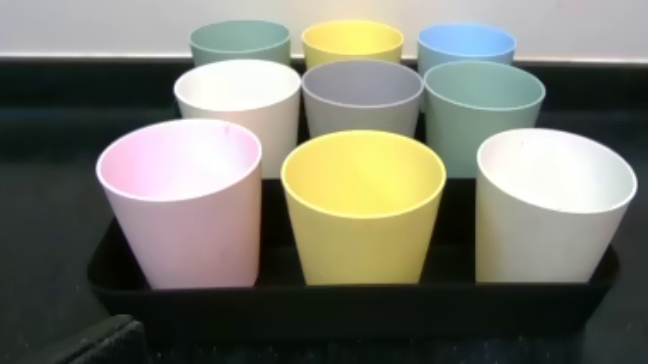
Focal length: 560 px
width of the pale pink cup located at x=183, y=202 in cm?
6.7

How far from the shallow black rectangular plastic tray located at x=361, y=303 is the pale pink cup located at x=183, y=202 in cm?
9.5

